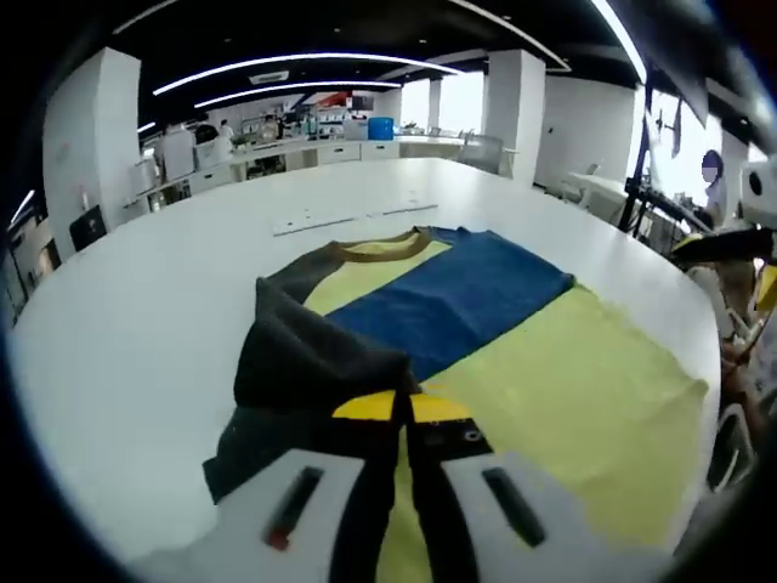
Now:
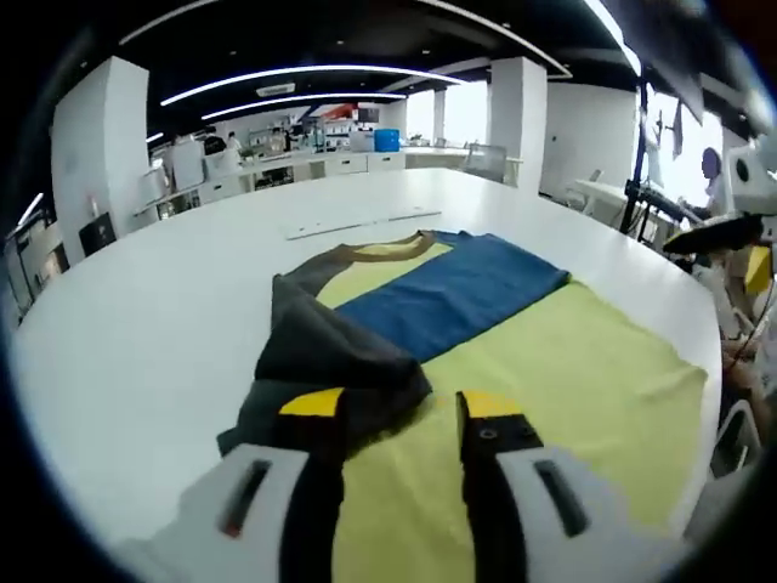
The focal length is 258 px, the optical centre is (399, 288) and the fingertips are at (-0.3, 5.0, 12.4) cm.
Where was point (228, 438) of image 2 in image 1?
[212, 467]
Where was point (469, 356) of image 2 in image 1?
[472, 371]
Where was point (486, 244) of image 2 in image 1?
[486, 243]
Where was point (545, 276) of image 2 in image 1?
[549, 279]
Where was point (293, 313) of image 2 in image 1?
[276, 324]
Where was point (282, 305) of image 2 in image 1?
[265, 313]
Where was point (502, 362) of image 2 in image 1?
[506, 377]
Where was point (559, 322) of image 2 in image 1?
[563, 331]
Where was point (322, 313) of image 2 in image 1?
[310, 322]
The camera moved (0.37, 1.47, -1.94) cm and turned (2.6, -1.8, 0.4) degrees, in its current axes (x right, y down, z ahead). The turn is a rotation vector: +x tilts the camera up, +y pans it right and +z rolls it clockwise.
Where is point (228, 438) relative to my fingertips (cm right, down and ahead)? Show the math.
In image 1: (212, 467)
Lens distortion: too large to triangulate
Depth by eye ≈ 11.1 cm
Right of the camera ≈ -10.5 cm
Down from the camera ≈ 9.2 cm
Offset = (right, down, depth) − fingertips = (-10.5, 9.2, 11.1) − (-0.3, 5.0, 12.4) = (-10.2, 4.2, -1.3) cm
Between the fingers? no
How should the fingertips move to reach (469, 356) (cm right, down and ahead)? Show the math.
In image 1: (472, 371)
Lens distortion: too large to triangulate
Depth by eye ≈ 18.6 cm
Right of the camera ≈ 5.3 cm
Down from the camera ≈ 5.2 cm
Offset = (right, down, depth) − fingertips = (5.3, 5.2, 18.6) − (-0.3, 5.0, 12.4) = (5.6, 0.2, 6.2) cm
Between the fingers? no
